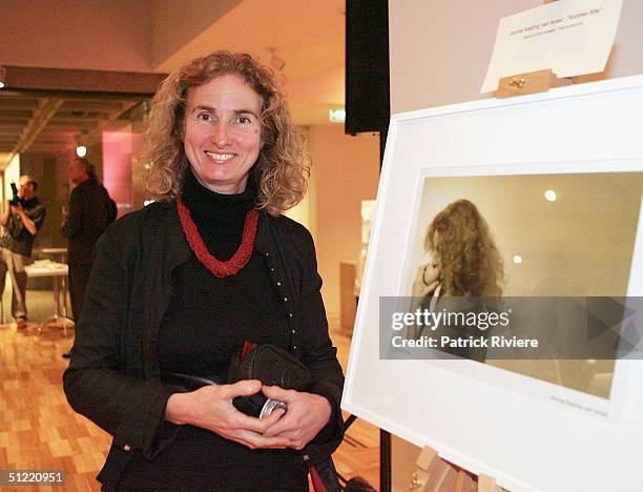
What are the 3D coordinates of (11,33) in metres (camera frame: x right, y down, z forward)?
(-2.89, -1.98, 6.61)

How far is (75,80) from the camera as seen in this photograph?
274 inches

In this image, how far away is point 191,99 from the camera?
5.06ft

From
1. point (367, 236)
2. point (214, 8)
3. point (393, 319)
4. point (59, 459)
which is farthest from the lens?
point (367, 236)

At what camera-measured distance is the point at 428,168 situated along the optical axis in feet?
3.87

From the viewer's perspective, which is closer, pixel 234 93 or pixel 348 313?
pixel 234 93

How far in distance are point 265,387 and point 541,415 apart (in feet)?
1.89

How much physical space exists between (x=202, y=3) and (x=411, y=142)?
459 centimetres

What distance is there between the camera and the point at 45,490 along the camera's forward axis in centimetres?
360

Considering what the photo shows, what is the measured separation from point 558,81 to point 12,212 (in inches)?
293

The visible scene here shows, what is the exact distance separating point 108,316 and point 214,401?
299mm

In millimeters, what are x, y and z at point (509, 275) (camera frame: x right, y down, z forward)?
(270, 43, 1023)

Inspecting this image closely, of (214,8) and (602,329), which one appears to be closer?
(602,329)

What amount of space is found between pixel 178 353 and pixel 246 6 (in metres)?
3.59

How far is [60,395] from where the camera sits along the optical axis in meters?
5.43

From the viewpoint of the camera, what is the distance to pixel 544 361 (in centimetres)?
95

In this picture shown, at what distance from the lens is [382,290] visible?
122 cm

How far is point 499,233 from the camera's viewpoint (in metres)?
1.05

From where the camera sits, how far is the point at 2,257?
25.0 feet

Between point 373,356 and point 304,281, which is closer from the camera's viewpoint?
point 373,356

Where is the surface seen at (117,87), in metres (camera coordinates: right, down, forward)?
(-2.06, -1.59, 7.16)

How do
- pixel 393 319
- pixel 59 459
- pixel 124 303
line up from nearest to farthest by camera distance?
pixel 393 319
pixel 124 303
pixel 59 459

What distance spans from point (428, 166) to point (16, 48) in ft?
21.3
